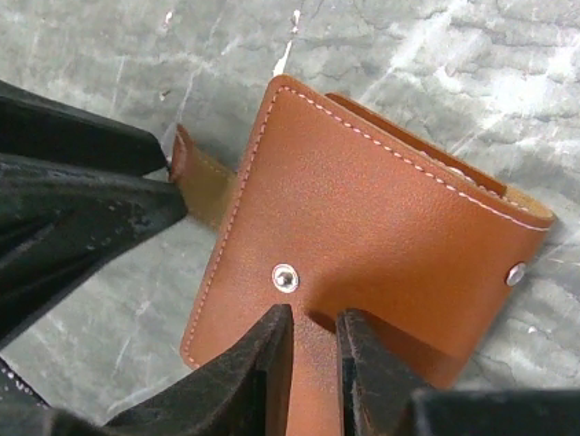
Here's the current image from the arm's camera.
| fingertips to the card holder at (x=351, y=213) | 3cm |
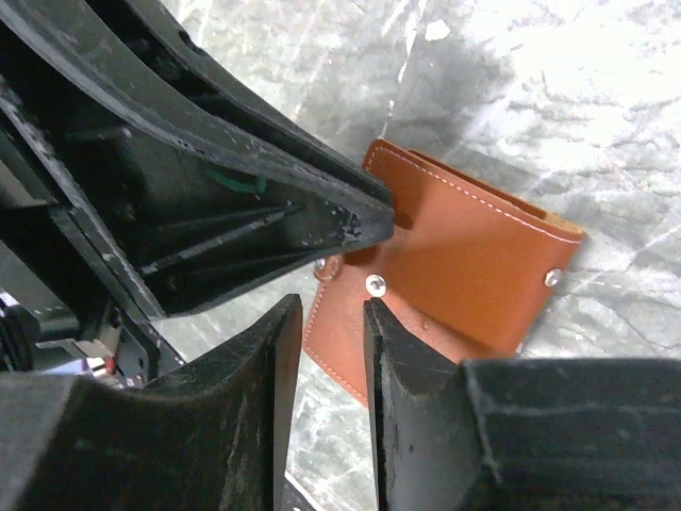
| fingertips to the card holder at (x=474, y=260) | 5cm |
